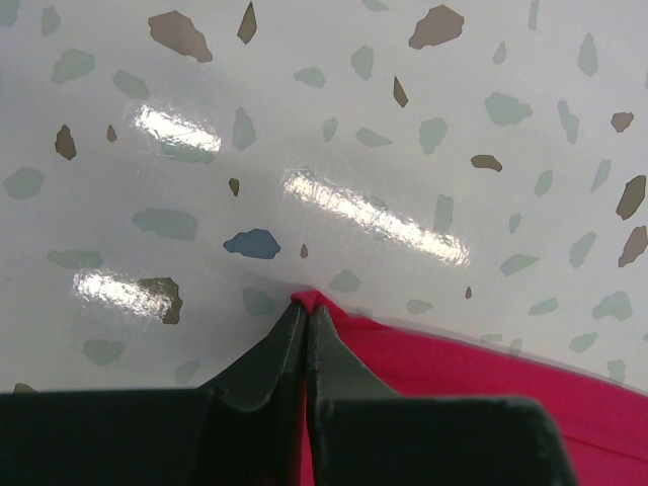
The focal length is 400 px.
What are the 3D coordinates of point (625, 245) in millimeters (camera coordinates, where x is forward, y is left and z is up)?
(178, -134, 0)

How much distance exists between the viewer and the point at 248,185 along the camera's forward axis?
0.140m

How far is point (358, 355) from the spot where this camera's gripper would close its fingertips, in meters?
0.029

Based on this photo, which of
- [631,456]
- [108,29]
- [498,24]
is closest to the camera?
[108,29]

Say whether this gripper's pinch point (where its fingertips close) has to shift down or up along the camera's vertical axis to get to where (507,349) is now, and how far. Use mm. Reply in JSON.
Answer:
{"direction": "down", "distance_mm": 22}

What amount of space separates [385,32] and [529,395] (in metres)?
0.165

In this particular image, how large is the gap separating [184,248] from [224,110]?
0.050m

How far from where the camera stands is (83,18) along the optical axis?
0.120 m

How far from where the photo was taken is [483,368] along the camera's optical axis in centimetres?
17.0

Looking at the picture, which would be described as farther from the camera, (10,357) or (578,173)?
(578,173)

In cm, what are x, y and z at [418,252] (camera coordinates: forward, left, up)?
(15.8, -3.5, -0.3)

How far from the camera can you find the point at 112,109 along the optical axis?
0.127m

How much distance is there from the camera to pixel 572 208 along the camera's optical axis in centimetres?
16.8

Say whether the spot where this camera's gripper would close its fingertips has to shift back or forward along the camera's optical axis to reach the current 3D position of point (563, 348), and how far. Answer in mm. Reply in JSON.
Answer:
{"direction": "forward", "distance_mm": 33}

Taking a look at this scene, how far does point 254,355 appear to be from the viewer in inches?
3.70

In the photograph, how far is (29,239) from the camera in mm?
129

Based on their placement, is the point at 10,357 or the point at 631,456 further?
the point at 631,456

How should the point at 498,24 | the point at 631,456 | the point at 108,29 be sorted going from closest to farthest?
the point at 108,29 < the point at 498,24 < the point at 631,456

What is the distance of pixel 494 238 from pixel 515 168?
0.029 metres

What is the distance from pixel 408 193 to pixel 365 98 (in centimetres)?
3.9

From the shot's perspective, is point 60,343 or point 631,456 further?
point 631,456

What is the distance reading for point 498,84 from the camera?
15.1 cm

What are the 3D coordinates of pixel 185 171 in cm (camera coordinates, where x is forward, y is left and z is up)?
(13.5, 5.0, 2.6)

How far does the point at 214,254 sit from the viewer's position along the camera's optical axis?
0.142m

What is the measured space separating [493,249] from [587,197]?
49 millimetres

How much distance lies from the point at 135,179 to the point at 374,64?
0.092 meters

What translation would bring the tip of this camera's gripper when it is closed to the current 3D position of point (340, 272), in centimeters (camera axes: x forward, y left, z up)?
(0.4, -1.2, 1.4)
